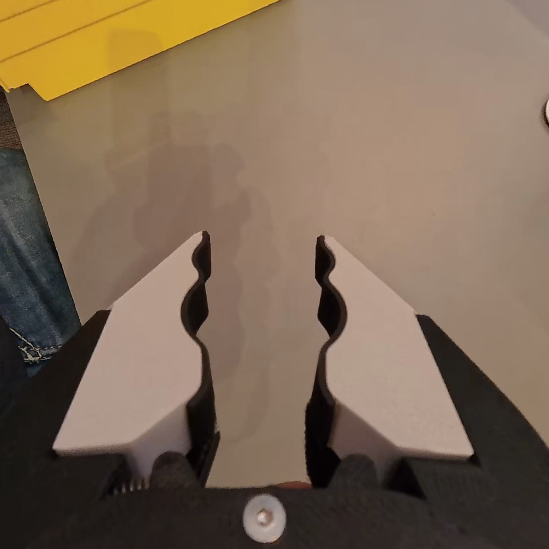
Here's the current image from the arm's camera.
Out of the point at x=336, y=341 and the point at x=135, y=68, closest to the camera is the point at x=336, y=341.
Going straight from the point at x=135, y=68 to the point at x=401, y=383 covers 0.373 m.
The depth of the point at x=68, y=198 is 0.290 m.
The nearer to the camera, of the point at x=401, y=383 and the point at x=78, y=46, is the point at x=401, y=383.
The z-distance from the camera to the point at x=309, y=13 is 0.351 m.
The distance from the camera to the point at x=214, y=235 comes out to 0.279 m.
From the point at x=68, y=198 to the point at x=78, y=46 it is 0.127 m.
